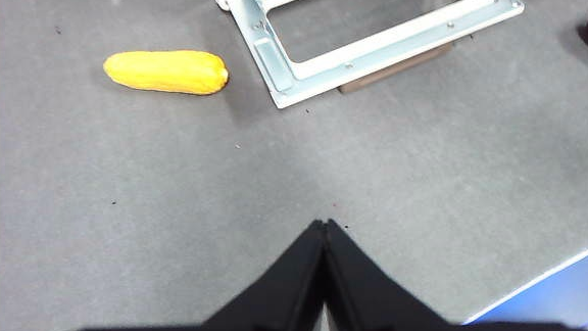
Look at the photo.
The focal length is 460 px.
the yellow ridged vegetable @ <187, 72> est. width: 4.1 centimeters
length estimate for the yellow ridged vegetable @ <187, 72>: 13.5 centimeters
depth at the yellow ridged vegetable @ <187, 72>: 48.9 centimeters
